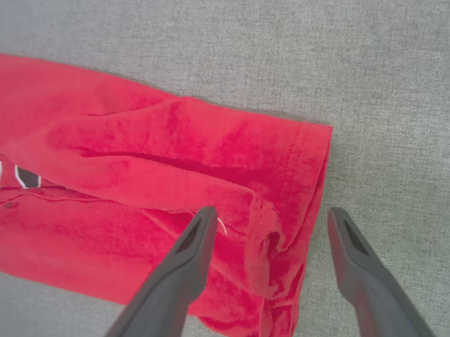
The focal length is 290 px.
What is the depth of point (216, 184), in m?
0.146
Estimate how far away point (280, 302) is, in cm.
14.9
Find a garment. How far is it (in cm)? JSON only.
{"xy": [66, 163], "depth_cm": 16.9}
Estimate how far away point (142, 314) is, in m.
0.064
